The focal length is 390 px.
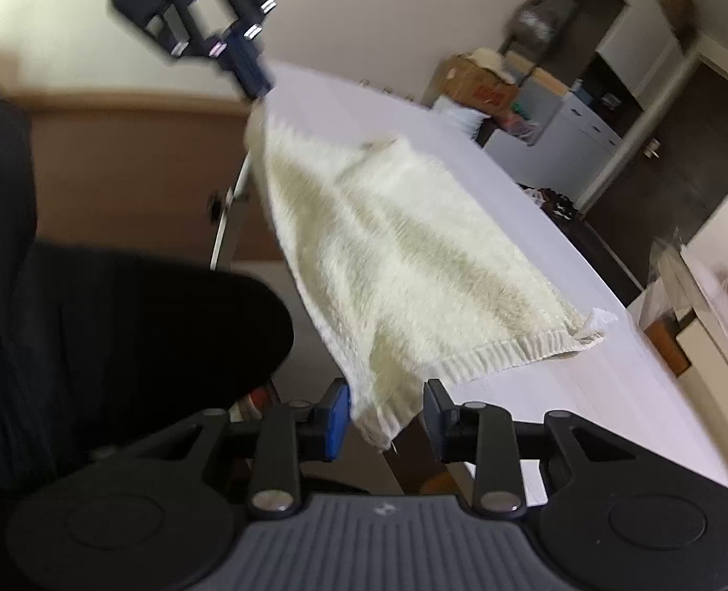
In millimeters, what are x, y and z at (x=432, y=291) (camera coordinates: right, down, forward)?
(42, -3, 237)

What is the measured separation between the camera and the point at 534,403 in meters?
0.214

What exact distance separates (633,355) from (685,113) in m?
3.497

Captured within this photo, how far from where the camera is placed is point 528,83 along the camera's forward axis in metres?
2.178

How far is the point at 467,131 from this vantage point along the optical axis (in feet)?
6.662

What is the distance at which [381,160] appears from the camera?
328mm

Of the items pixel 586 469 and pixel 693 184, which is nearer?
pixel 586 469

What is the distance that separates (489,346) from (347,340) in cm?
9.3

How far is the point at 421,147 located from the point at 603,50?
2.394m

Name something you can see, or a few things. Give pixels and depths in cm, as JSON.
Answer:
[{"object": "cardboard box", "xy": [476, 84], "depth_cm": 180.7}]

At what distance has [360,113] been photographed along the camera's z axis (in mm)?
439

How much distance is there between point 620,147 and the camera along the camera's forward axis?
267.5 centimetres

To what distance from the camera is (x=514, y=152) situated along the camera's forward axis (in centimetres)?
228.5

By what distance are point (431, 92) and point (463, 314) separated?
2.216 meters

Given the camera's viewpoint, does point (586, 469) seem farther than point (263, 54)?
No

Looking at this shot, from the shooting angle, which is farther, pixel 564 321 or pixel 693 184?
pixel 693 184

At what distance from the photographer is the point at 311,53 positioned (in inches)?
64.21

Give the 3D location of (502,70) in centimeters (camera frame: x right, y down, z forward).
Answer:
(76.9, -129.7, 185.0)
